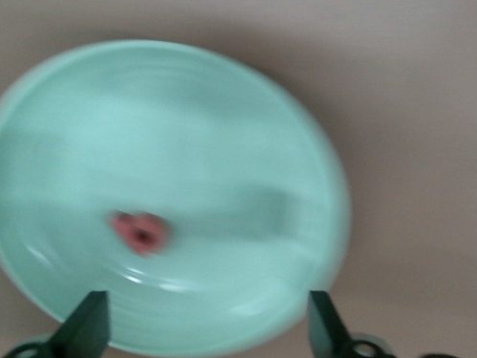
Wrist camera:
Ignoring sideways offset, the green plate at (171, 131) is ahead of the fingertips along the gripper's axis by 5.1 centimeters.
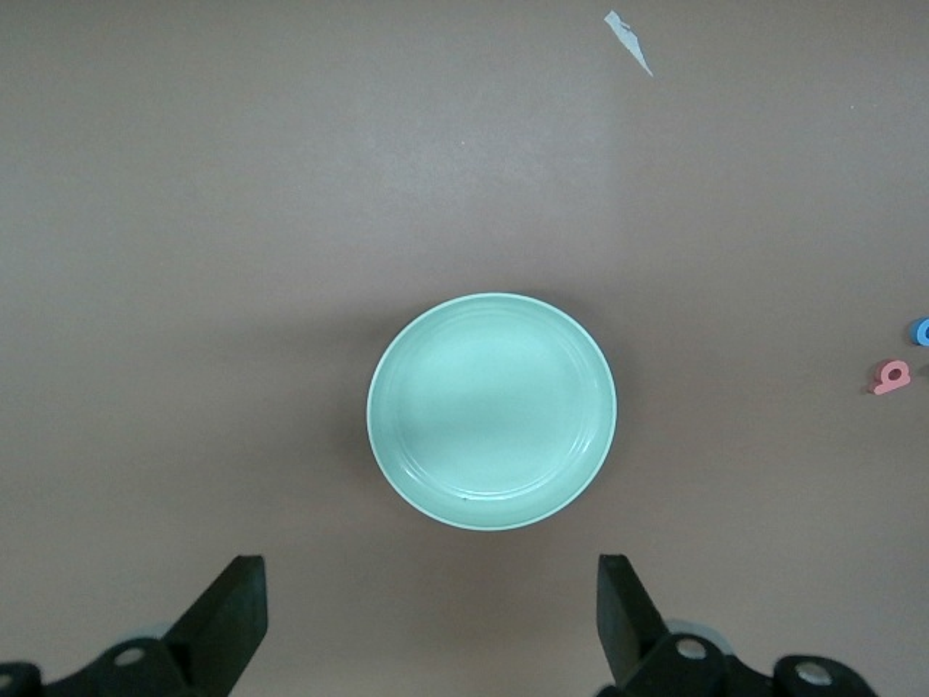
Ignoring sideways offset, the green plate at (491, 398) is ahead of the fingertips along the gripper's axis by 30.0 centimeters.
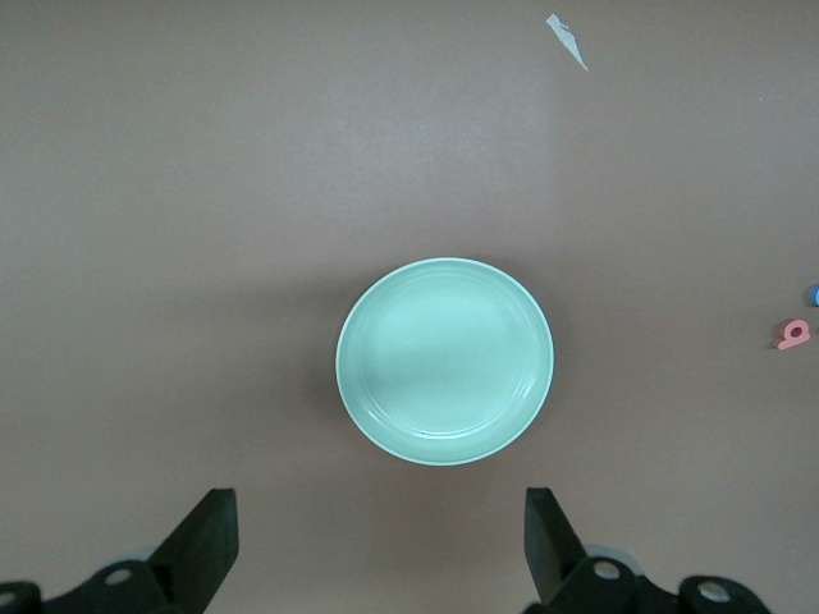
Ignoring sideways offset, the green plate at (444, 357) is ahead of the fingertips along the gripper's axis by 30.6 centimeters.
